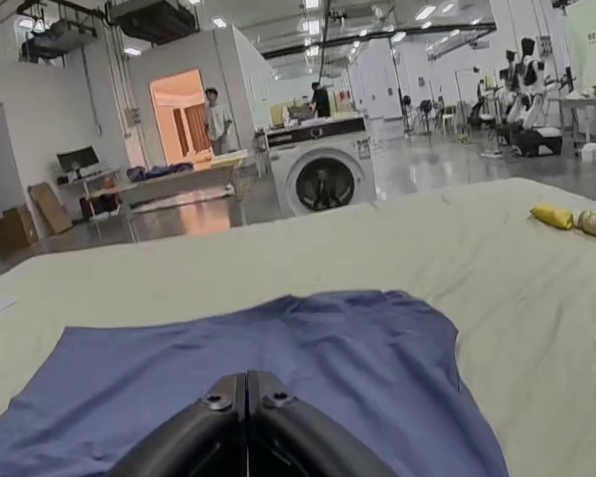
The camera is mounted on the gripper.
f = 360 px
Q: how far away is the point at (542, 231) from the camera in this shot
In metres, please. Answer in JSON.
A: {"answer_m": 0.68}
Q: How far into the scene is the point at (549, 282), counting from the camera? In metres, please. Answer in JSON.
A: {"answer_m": 0.51}
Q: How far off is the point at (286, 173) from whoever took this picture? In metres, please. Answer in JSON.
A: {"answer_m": 2.08}
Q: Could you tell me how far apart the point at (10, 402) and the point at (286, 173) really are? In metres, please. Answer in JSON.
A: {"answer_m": 1.84}
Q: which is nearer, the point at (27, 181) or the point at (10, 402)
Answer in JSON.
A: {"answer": "point at (10, 402)"}
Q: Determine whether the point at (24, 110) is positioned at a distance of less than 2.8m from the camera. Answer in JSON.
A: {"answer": false}
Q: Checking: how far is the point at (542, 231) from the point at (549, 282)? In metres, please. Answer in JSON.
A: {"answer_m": 0.23}
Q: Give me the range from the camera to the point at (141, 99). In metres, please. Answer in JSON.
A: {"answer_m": 6.47}
